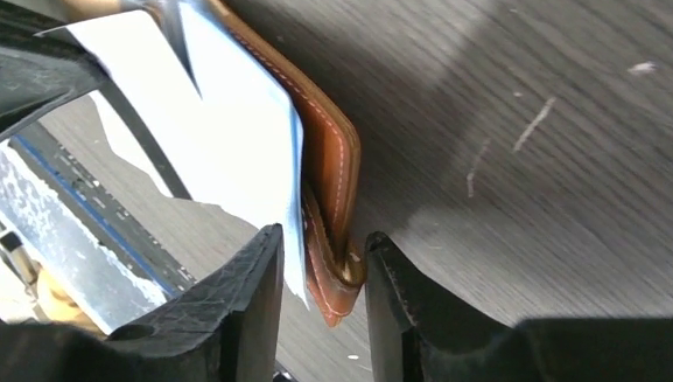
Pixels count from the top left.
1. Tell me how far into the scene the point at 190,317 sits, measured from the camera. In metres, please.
Approximately 0.081 m.
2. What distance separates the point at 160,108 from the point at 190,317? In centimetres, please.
~11.8 cm
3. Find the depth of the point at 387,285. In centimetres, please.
Somewhere near 9.9 cm.
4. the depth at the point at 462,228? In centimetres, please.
The point at 462,228 sits about 14.3 cm away.
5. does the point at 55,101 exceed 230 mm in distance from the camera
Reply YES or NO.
NO.
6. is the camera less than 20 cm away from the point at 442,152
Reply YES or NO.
YES.
